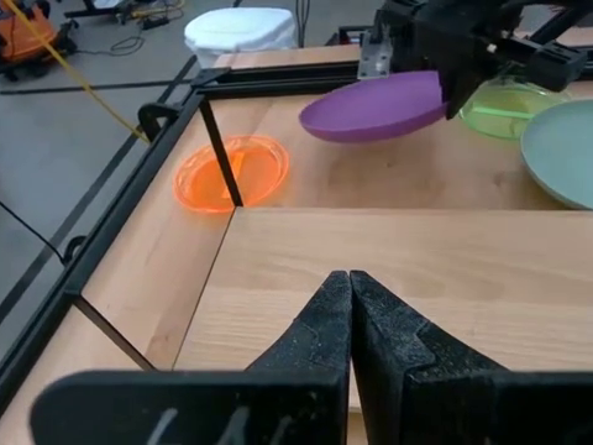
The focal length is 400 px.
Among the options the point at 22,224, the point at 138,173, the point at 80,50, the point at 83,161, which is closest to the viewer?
the point at 138,173

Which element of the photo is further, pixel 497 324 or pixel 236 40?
pixel 236 40

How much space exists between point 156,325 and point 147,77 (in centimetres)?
289.1

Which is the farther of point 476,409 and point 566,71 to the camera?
point 566,71

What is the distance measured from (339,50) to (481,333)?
61.0 centimetres

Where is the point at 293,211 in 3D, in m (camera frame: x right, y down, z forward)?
(-0.003, -0.011, 0.423)

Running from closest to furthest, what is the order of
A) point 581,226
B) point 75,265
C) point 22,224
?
point 581,226, point 75,265, point 22,224

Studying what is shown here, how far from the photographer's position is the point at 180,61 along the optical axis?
9.807 feet

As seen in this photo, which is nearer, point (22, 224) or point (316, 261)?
point (316, 261)

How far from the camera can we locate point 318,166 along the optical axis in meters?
0.54

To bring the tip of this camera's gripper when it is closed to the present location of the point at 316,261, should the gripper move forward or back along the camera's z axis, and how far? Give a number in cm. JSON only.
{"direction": "forward", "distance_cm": 26.5}

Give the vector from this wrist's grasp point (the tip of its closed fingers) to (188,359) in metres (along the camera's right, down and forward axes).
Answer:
(-0.103, 0.091, 0.219)

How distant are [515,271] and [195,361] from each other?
27.6 cm

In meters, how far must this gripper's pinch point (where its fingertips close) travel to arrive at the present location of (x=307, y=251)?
0.27

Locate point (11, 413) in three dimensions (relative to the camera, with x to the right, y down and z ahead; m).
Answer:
(-0.258, 0.173, 0.369)

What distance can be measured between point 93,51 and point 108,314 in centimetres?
367.9

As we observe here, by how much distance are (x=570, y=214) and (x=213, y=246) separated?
36.8 centimetres

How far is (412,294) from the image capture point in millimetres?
332

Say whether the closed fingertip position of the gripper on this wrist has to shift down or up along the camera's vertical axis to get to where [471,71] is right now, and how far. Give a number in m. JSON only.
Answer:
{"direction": "up", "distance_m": 0.154}

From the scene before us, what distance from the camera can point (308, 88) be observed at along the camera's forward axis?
2.185 ft

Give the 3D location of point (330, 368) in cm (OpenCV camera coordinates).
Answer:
(0.5, 2.2, 5.9)

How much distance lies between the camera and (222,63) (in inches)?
31.57

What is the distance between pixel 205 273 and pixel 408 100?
0.31 meters

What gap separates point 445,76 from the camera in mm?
374

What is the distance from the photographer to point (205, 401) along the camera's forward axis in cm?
3.6

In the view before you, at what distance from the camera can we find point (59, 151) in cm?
238.6

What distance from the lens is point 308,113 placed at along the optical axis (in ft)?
1.68
